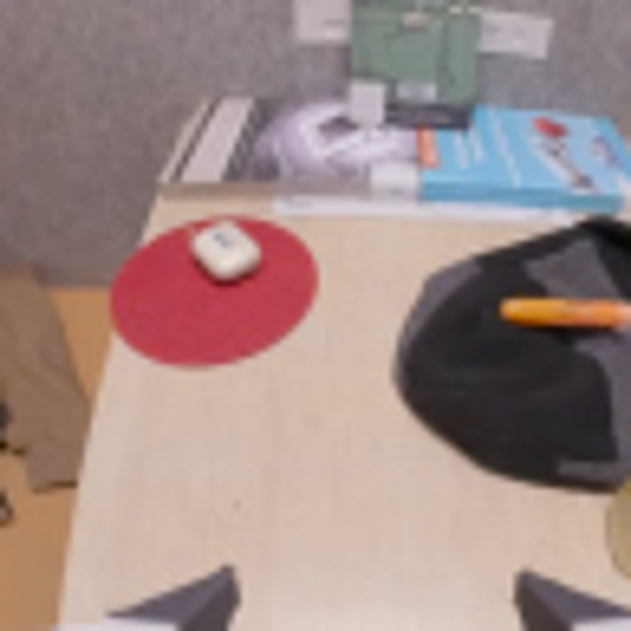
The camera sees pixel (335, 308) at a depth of 0.441 metres.
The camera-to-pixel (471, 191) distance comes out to 0.529 metres.
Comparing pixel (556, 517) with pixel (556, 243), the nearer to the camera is pixel (556, 517).
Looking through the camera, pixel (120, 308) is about 0.451 metres away.
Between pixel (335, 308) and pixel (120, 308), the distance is 0.176 metres.
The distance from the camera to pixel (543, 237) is 0.438 metres.
